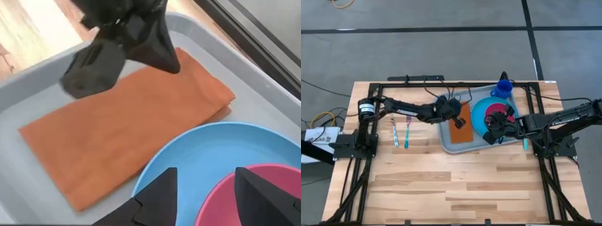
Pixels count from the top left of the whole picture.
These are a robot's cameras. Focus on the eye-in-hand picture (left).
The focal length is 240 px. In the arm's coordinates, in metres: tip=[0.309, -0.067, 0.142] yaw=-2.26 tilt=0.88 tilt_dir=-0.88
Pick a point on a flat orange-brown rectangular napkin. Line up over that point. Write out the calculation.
Flat orange-brown rectangular napkin: pixel (124, 122)
Where the gripper would land: (160, 225)
Error right in the picture ≈ -0.049 m
Error up in the picture ≈ 0.116 m
Picture right, in the arm's axes = (cos(yaw), sin(yaw)) = (cos(-2.26), sin(-2.26)) = (-0.636, -0.772)
Picture up, in the arm's axes = (-sin(yaw), cos(yaw)) = (0.772, -0.636)
Move = error right × picture right + error up × picture up = -0.049 × (-0.636, -0.772) + 0.116 × (0.772, -0.636) = (0.121, -0.036) m
Goal = tip + move = (0.309, -0.067) + (0.121, -0.036) = (0.430, -0.103) m
Distance to move = √(0.121² + (-0.036)²) = 0.126 m
Lined up already (within 0.02 m)? 0.126 ≥ 0.02, so no
